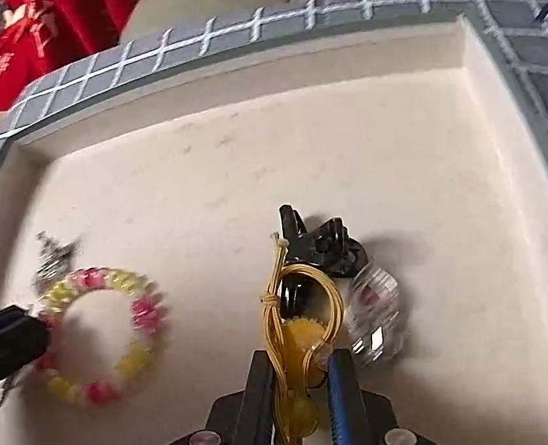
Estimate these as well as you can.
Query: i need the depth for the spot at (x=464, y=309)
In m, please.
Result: 0.124 m
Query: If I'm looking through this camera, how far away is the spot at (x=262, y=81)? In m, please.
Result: 0.202 m
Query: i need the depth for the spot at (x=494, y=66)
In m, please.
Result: 0.140 m
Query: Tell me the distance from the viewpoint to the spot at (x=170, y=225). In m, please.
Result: 0.181 m
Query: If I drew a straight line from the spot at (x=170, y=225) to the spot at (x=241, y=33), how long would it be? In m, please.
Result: 0.162 m
